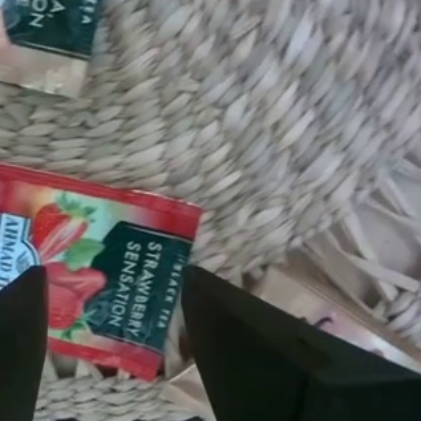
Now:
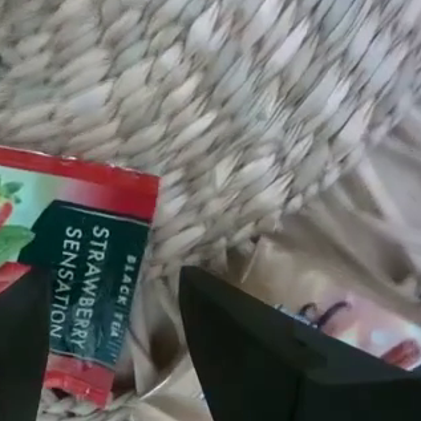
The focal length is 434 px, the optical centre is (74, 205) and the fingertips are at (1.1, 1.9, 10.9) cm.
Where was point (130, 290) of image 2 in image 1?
[175, 291]
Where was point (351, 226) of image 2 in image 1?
[338, 262]
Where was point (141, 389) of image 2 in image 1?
[169, 374]
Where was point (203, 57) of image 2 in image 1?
[234, 132]
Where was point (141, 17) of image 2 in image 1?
[190, 100]
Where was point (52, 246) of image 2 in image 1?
[117, 256]
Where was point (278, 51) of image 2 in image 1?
[290, 131]
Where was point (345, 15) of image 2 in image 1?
[342, 108]
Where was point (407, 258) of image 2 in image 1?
[379, 288]
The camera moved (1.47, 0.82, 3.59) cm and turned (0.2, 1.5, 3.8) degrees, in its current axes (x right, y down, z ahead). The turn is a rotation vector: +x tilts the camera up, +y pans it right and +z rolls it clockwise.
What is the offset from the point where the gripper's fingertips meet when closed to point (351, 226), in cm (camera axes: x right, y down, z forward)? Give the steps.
Match in image 1: (338, 262)
Lens distortion: small
Without the rotation = (338, 262) rotated by (-0.2, -1.5, -3.8) degrees = (326, 246)
Parallax in x = 326 − 351 = -25 px
Pixels from centre = 326 − 74 = 252 px
Depth = (focal length × move right − pixels from centre × move ahead) / parallax = (434 × 1.47 − 252 × 3.59) / (-25) = (637.98 − 904.68) / (-25) = -266.7 / (-25) = 10.7 cm
Right of the camera = (x − centre x) × depth / focal length = (351 − 74) × 10.7 / 434 = 6.8 cm
Down from the camera = (y − centre y) × depth / focal length = (226 − 205) × 10.7 / 434 = 0.5 cm
Offset = (right, down, depth) − fingertips = (6.8, 0.5, 10.7) − (1.1, 1.9, 10.9) = (5.7, -1.4, -0.2) cm
Between the fingers? no
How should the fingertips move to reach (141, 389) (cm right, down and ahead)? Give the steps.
Match in image 1: (169, 374)
Lens distortion: small
Without the rotation = (169, 374) rotated by (-0.2, -1.5, -3.8) degrees = (168, 369)
Parallax in x = 168 − 141 = 27 px
Pixels from centre = 168 − 74 = 94 px
Depth = (focal length × move right − pixels from centre × move ahead) / parallax = (434 × 1.47 − 94 × 3.59) / 27 = (637.98 − 337.46) / 27 = 300.52 / 27 = 11.1 cm
Right of the camera = (x − centre x) × depth / focal length = (141 − 74) × 11.1 / 434 = 1.7 cm
Down from the camera = (y − centre y) × depth / focal length = (389 − 205) × 11.1 / 434 = 4.7 cm
Offset = (right, down, depth) − fingertips = (1.7, 4.7, 11.1) − (1.1, 1.9, 10.9) = (0.6, 2.8, 0.2) cm
Between the fingers? no
